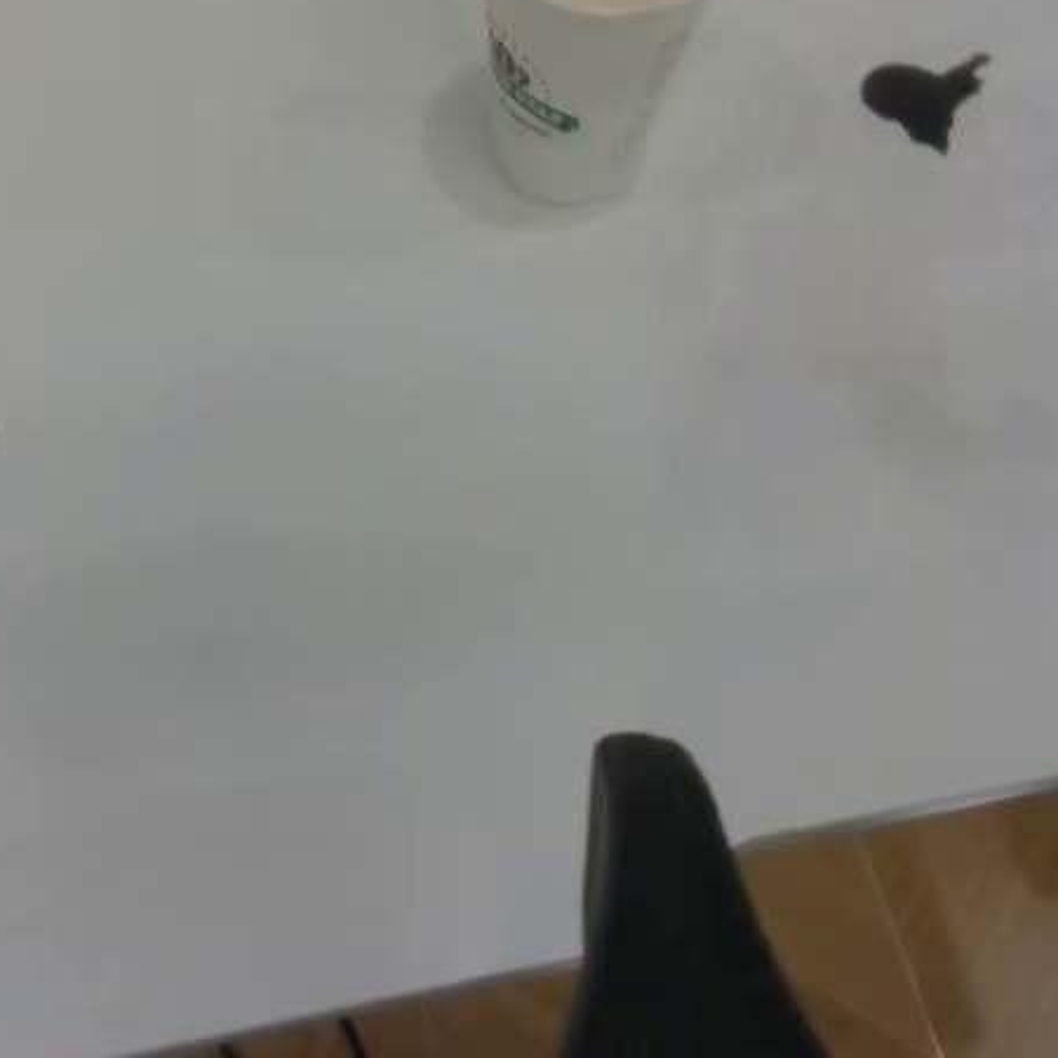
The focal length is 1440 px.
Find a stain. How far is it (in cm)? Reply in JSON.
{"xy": [920, 97], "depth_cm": 60.2}
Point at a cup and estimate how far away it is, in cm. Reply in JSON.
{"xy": [591, 57], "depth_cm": 47.5}
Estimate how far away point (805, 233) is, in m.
0.574
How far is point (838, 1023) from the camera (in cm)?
145.1
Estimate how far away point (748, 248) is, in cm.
57.2
